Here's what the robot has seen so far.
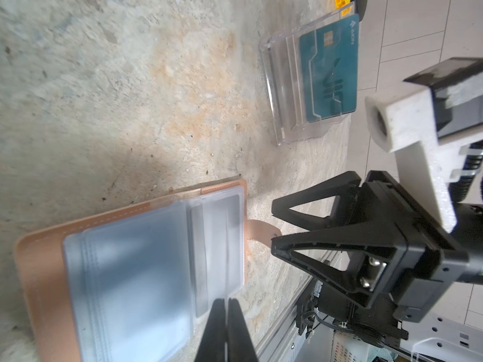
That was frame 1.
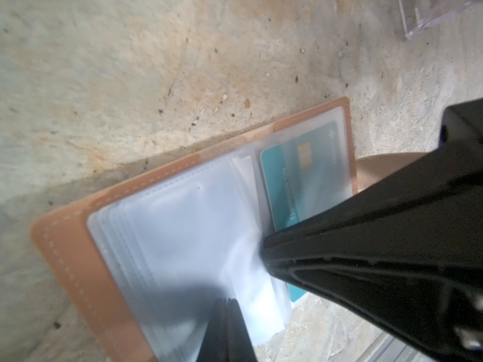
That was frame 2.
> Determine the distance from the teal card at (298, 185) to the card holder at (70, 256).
111 millimetres
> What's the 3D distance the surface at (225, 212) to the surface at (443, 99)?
269 millimetres
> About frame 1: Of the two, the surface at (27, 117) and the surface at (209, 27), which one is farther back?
the surface at (209, 27)
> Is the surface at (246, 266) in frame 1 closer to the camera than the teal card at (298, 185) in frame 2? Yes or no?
no
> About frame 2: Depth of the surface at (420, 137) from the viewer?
211 millimetres
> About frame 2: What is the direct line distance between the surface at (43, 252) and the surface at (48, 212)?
13 millimetres
